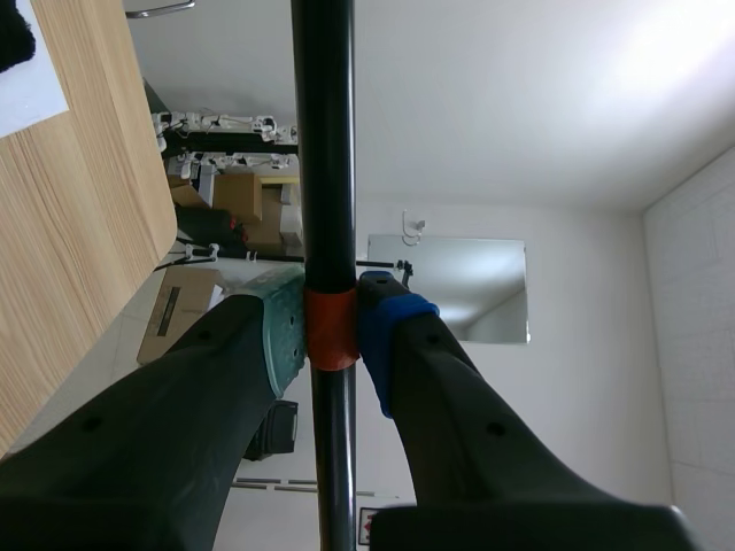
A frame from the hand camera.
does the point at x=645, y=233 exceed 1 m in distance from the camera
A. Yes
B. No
A
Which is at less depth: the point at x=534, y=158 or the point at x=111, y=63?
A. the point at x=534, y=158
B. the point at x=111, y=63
B
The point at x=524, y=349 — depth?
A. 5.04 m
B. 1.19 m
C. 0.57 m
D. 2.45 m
D
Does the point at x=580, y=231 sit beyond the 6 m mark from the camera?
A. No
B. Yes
A
